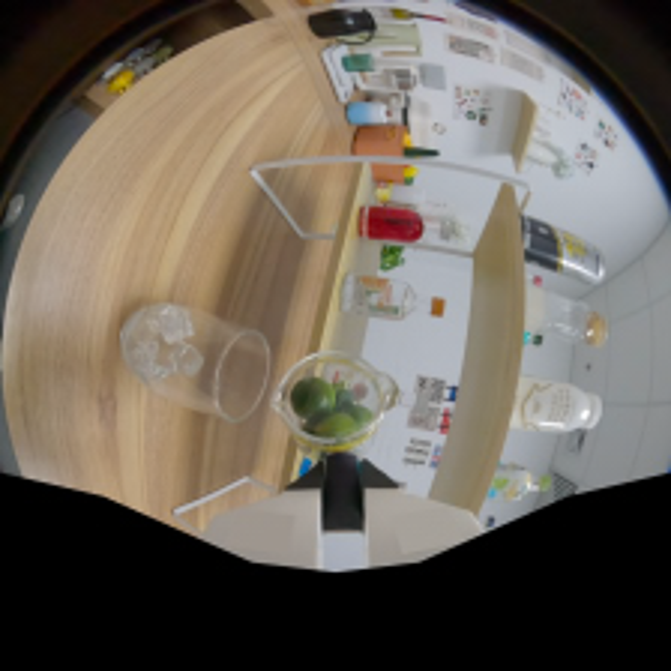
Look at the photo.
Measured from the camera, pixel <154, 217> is 17.9 cm away.
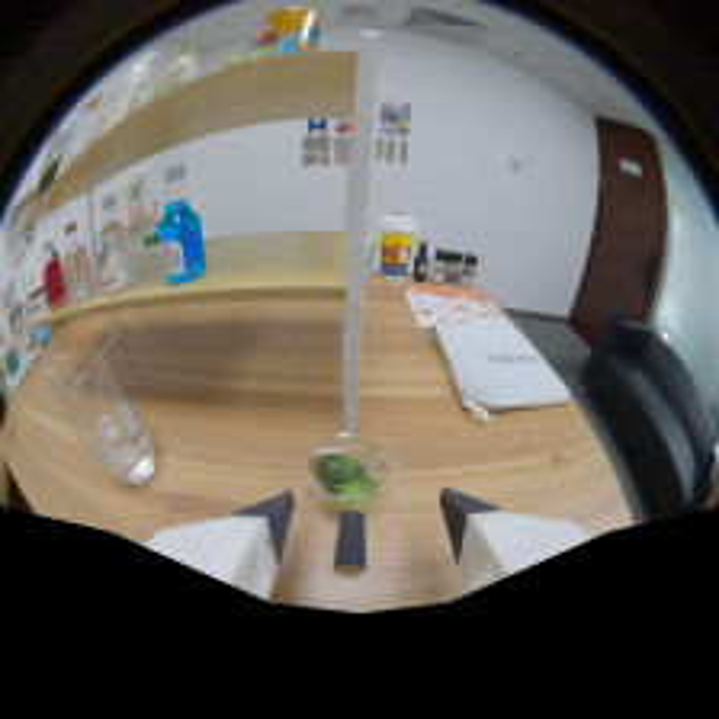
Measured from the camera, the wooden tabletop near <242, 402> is 30.4 cm away.
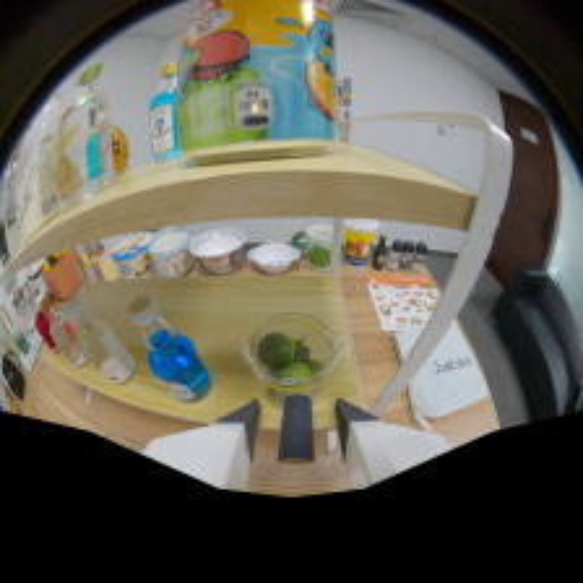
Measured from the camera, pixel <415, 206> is 4.4 cm away.
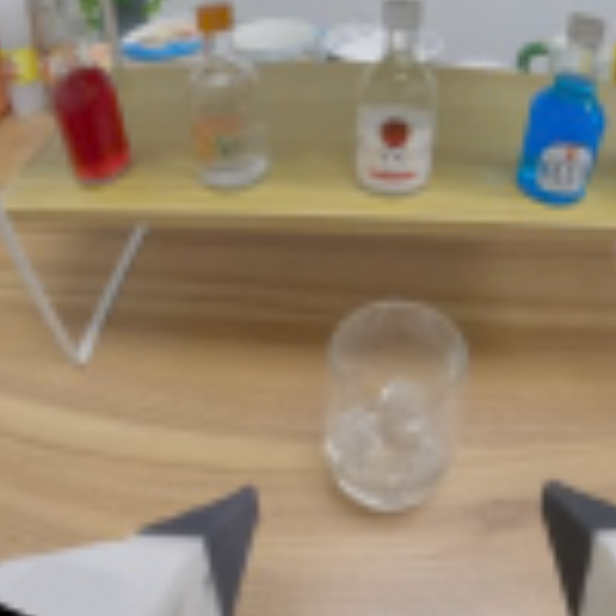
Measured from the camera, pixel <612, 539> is 8.6 cm away.
